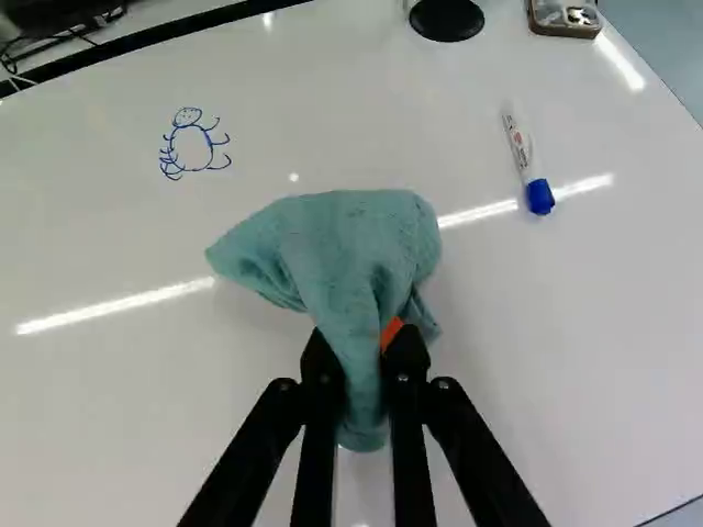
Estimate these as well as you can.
How much distance separates the camera from the blue doodle at [194, 147]?
(1) 0.139 meters
(2) 0.532 meters
(3) 0.271 meters
(4) 1.042 meters
Answer:
(3)
the camera and the blue-capped marker at [522, 160] less than 0.1 meters apart?
(1) No
(2) Yes
Answer:
(1)
Depth of point [264, 372] from the viewer?
(1) 0.203 meters
(2) 0.098 meters
(3) 0.423 meters
(4) 0.047 meters
Answer:
(1)
What's the z-distance of point [113, 410] from the camera?
(1) 0.133 meters
(2) 0.200 meters
Answer:
(2)
Range to point [107, 282]?
(1) 0.357 meters
(2) 0.232 meters
Answer:
(2)
